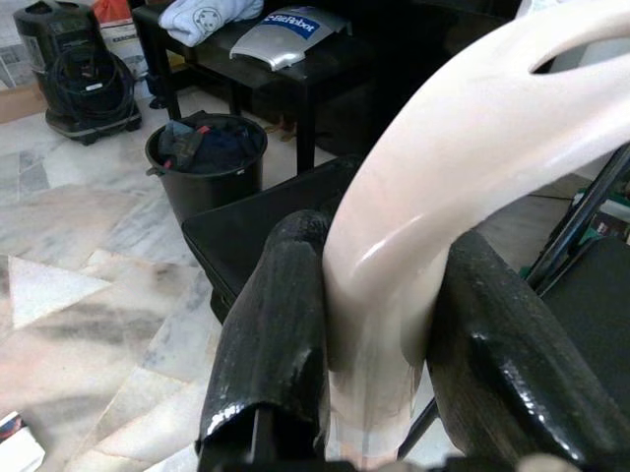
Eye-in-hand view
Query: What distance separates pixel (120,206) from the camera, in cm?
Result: ~118.4 centimetres
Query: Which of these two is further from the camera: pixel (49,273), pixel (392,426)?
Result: Pixel (49,273)
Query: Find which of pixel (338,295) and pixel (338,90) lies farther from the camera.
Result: Pixel (338,90)
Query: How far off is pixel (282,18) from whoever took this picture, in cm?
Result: ~87.7 centimetres
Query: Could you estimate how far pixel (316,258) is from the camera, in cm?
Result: ~7.0 centimetres
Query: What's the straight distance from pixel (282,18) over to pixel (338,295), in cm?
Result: ~95.0 centimetres
